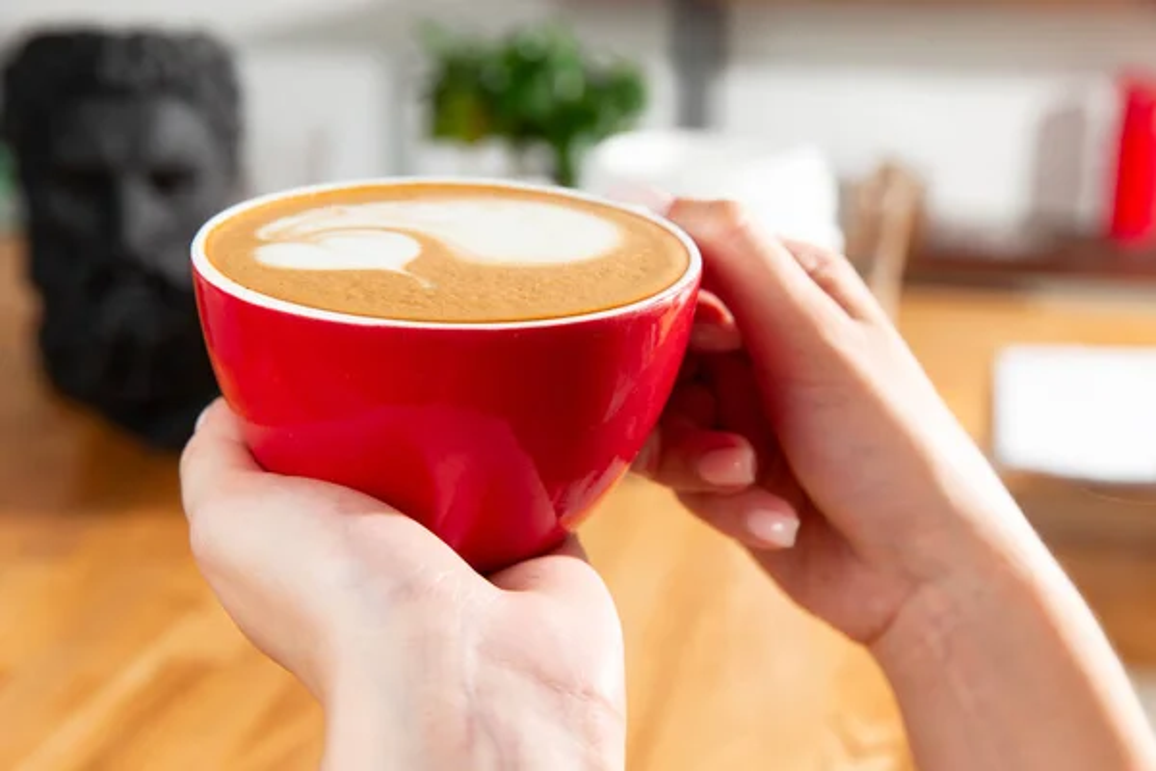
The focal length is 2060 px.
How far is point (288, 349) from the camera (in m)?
0.433
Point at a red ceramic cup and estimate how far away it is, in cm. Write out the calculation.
Pixel: (451, 399)
Opposite edges: (216, 372), (652, 423)
Size in pixels = sqrt((652 - 216)^2 + (423 - 372)^2) = 439 px
Physical size: about 9.4 cm
Distance = focal length * physical size / size in pixels = 2060 * 9.4 / 439 = 44.1 cm
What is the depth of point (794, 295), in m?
0.536
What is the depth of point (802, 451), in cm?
56.9
